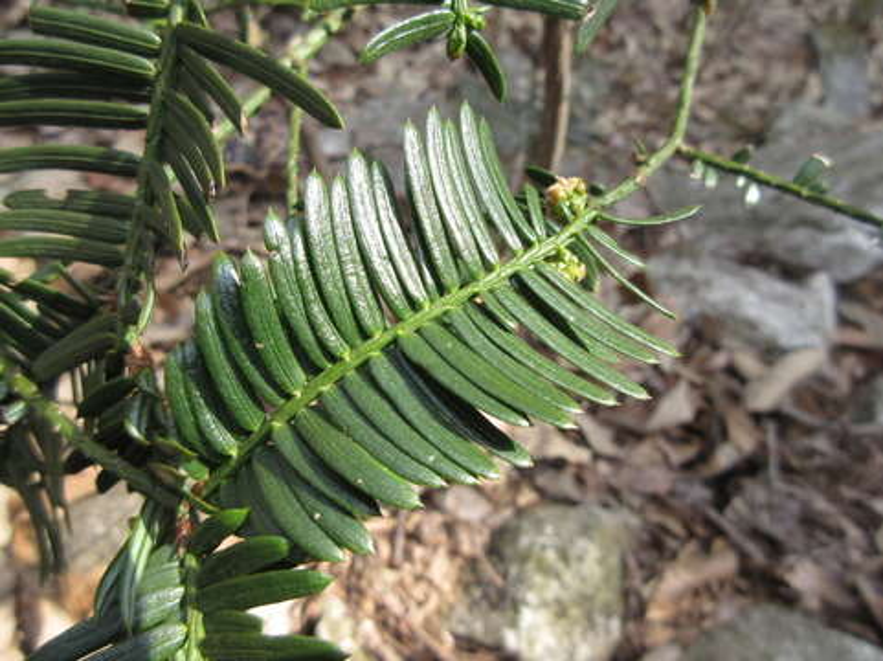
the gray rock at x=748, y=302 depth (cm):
79
